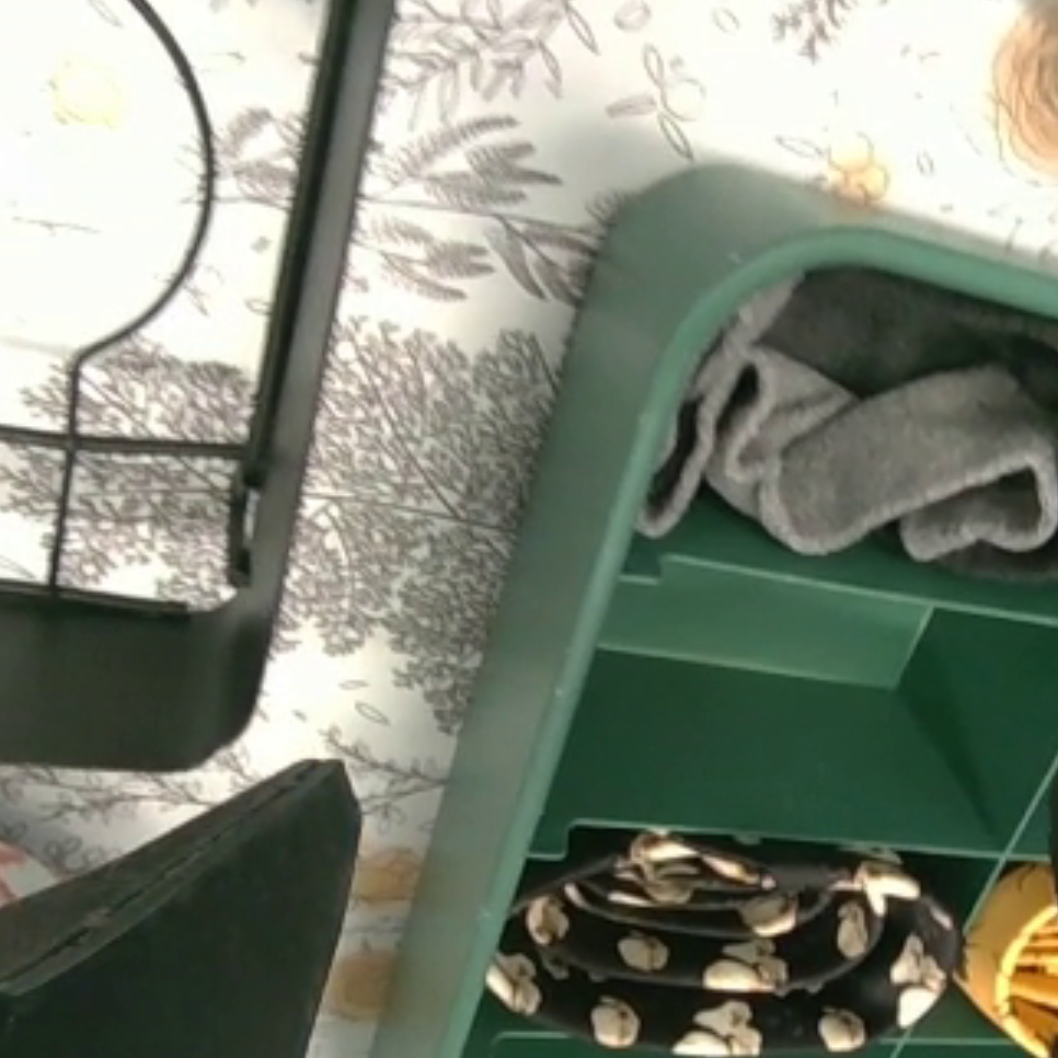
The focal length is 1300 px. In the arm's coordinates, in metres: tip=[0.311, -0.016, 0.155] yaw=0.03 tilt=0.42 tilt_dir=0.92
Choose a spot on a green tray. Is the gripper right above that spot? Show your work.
Green tray: pixel (809, 704)
Going straight down, the gripper lands at: (595, 540)
Offset right in the picture: about 0.062 m
Offset up in the picture: about -0.089 m
Picture right, in the arm's axes = (cos(yaw), sin(yaw)) = (cos(0.03), sin(0.03)) = (1.000, 0.030)
Picture up, in the arm's axes = (-sin(yaw), cos(yaw)) = (-0.030, 1.000)
Move = offset right * picture right + offset up * picture up = 0.062 * (1.000, 0.030) + (-0.089) * (-0.030, 1.000) = (0.065, -0.087) m
Target = tip + move = (0.311, -0.016) + (0.065, -0.087) = (0.376, -0.103) m
Distance to move = sqrt(0.065^2 + (-0.087)^2) = 0.109 m
Lined up (within 0.02 m)? 0.109 >= 0.02, so no
